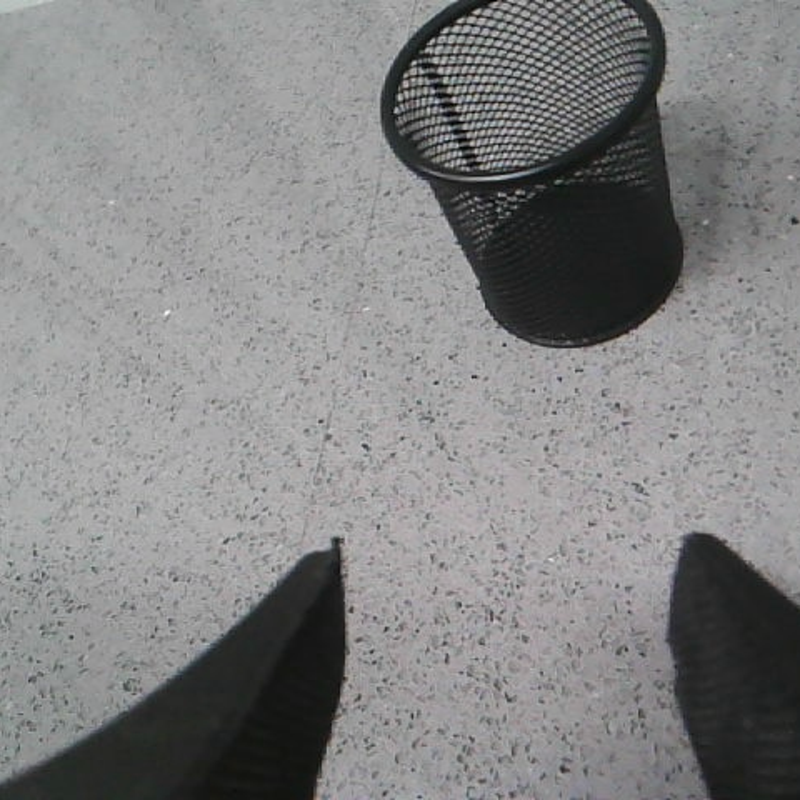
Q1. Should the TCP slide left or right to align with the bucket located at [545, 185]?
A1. right

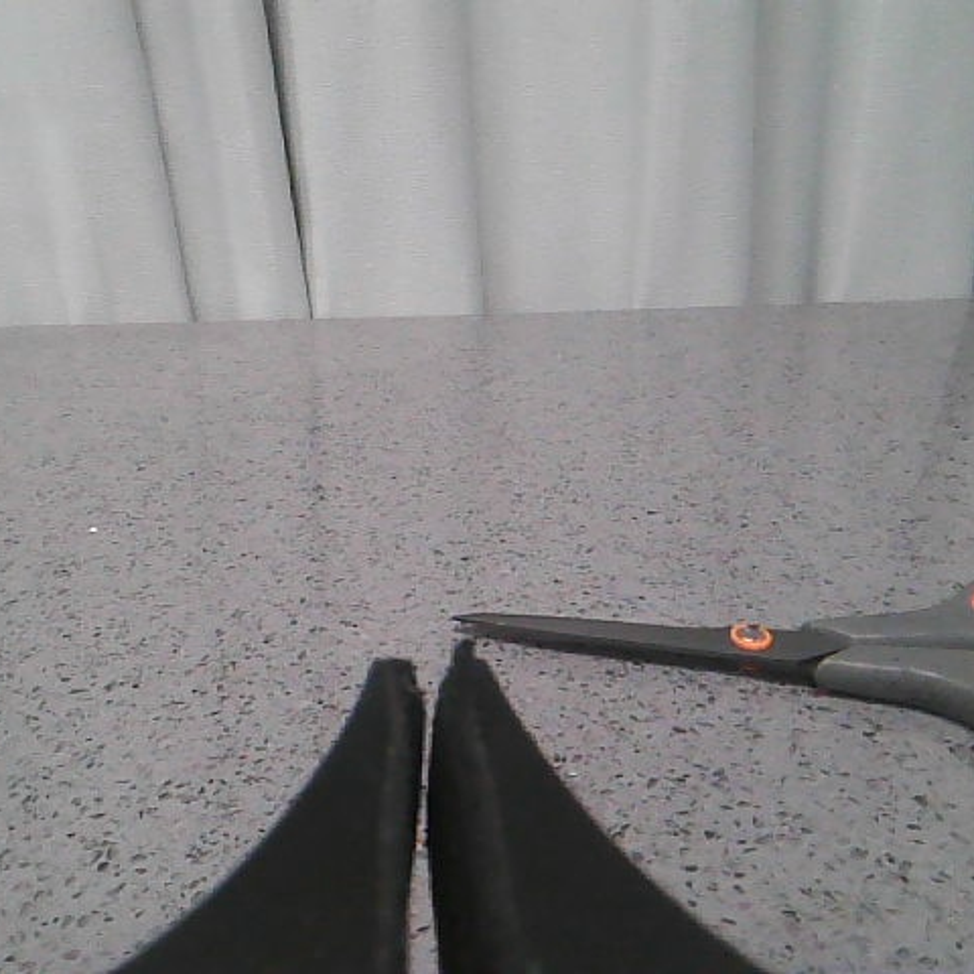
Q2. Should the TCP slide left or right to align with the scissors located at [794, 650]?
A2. right

